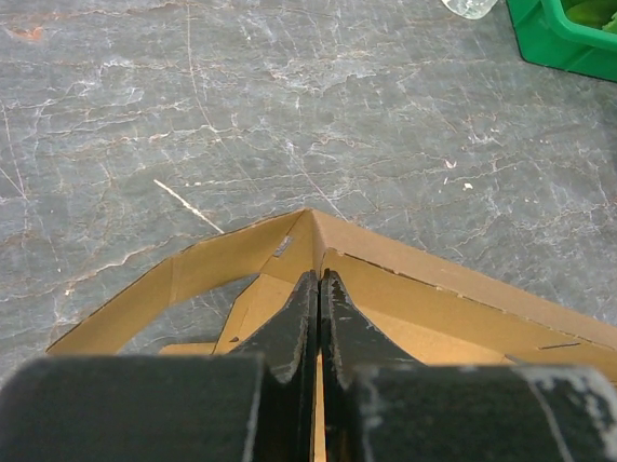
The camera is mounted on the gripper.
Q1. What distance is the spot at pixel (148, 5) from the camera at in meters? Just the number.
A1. 0.330

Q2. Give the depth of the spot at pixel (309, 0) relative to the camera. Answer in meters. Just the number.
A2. 0.382

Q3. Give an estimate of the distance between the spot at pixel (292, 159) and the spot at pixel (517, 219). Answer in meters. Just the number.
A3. 0.210

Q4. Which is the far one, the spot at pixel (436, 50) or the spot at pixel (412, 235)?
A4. spot at pixel (436, 50)

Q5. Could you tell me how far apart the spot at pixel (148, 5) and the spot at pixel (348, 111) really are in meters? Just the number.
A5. 0.176

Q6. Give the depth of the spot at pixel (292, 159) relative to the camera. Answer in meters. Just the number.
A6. 0.324

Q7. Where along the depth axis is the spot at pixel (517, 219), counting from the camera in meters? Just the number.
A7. 0.372

